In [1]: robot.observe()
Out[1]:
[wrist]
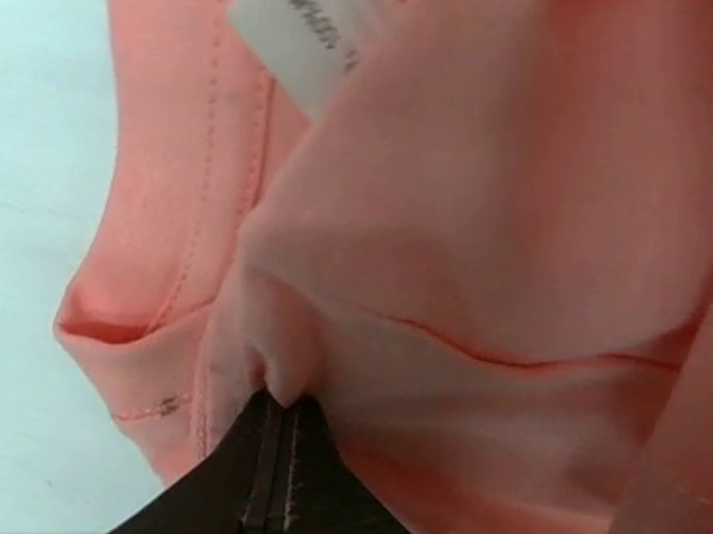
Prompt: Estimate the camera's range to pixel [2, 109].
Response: 13.3 cm

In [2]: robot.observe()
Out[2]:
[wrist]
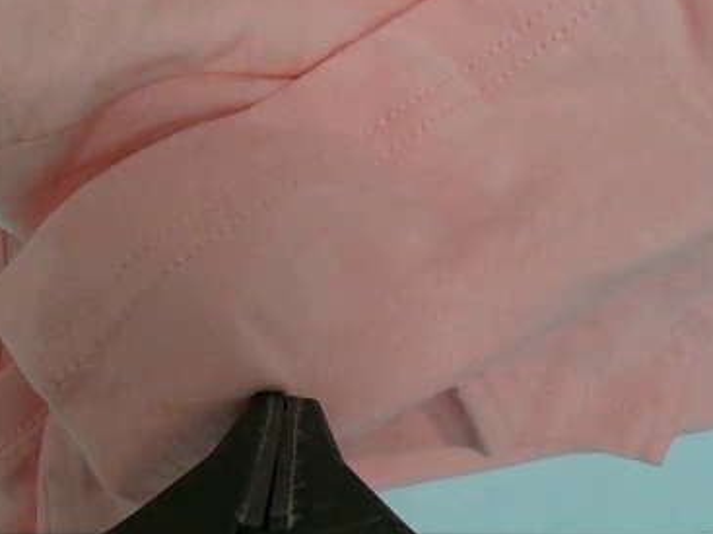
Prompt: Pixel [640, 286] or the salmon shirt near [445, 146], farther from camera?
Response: Pixel [640, 286]

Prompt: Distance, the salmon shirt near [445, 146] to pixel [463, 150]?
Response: 0.5 cm

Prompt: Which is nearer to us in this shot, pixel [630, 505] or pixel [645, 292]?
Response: Pixel [645, 292]

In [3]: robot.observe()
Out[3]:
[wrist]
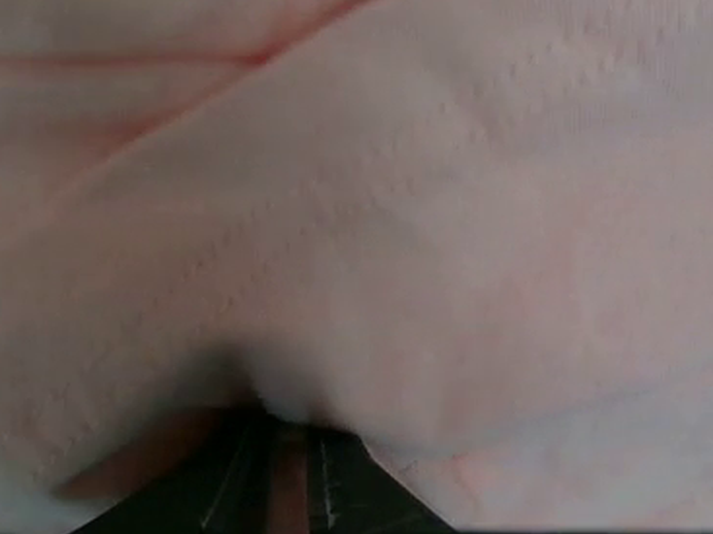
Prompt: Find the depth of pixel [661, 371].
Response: 14.6 cm

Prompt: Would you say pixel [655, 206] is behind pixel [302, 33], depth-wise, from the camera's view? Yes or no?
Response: Yes

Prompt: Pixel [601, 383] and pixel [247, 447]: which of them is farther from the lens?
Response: Pixel [601, 383]

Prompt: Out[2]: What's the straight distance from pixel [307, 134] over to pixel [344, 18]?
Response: 2.9 cm

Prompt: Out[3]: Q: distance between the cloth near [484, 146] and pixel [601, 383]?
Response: 5.3 cm

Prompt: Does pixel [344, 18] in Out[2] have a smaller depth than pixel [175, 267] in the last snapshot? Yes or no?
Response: No

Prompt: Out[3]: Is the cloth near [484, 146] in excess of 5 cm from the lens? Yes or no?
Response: Yes

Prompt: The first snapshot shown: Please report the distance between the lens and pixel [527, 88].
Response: 11.3 cm

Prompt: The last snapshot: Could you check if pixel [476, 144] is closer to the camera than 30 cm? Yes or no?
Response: Yes

